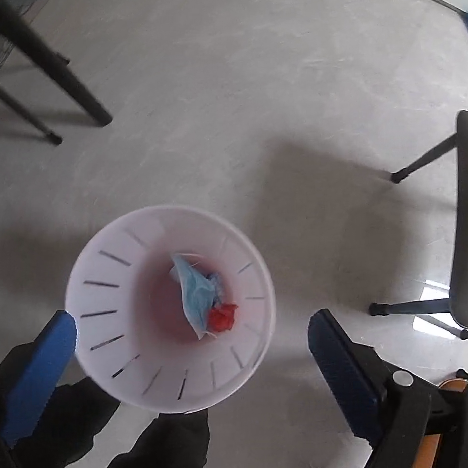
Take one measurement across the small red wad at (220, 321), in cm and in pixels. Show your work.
Actual size ≈ 5.2 cm
Edge pixels: (218, 333), (224, 302)
Size in pixels = sqrt((224 - 218)^2 + (333 - 302)^2) = 32 px
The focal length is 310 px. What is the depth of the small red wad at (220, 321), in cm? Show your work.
Depth = focal length * actual size / size in pixels = 310 * 5.2 / 32 = 50.4 cm
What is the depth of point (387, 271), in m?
0.783
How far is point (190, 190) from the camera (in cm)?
91.8
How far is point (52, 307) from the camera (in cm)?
91.7
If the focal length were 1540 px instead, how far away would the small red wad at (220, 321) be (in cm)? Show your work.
Depth = focal length * actual size / size in pixels = 1540 * 5.2 / 32 = 250.2 cm
